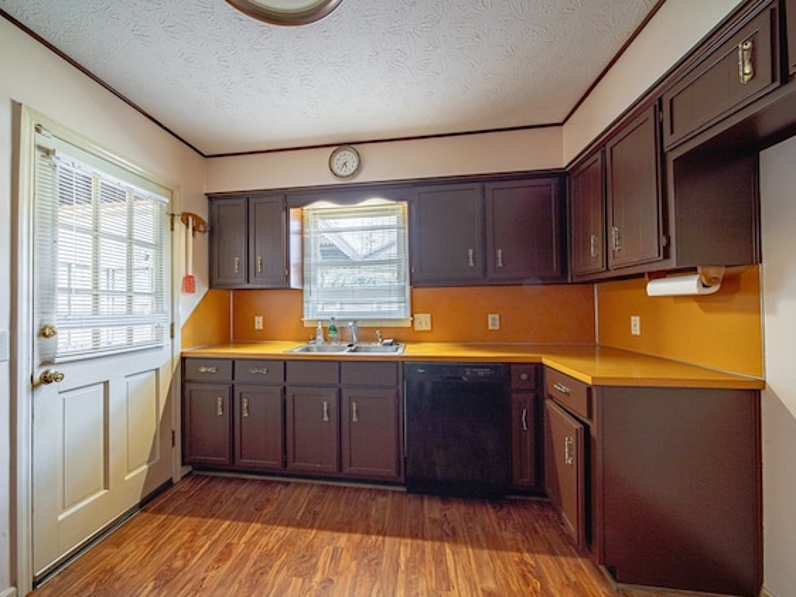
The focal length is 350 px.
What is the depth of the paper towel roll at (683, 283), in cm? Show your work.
Opposite edges: (645, 287), (720, 283)
Real size ≈ 33.6 cm
Size in the image = √((720 − 645)² + (287 − 283)²) = 75 px
Distance = focal length × real size ÷ size in the image = 350 × 33.6 ÷ 75 = 156.8 cm
